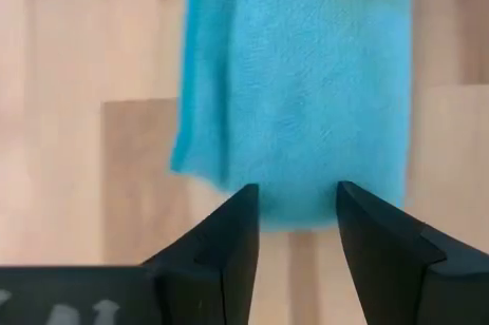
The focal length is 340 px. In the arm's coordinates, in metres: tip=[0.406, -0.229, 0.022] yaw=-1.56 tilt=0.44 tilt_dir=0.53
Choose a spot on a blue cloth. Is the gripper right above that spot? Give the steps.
Blue cloth: pixel (297, 92)
Where the gripper would land: (295, 198)
Gap right in the picture: about 0.001 m
Gap up in the picture: about 0.033 m
Picture right, in the arm's axes = (cos(yaw), sin(yaw)) = (cos(-1.56), sin(-1.56)) = (0.011, -1.000)
Picture up, in the arm's axes = (-sin(yaw), cos(yaw)) = (1.000, 0.011)
Move = gap right * picture right + gap up * picture up = 0.001 * (0.011, -1.000) + 0.033 * (1.000, 0.011) = (0.033, -0.001) m
Target = tip + move = (0.406, -0.229) + (0.033, -0.001) = (0.439, -0.230) m
Length of the move = sqrt(0.033^2 + (-0.001)^2) = 0.033 m
Lined up (within 0.02 m)? 0.033 >= 0.02, so no
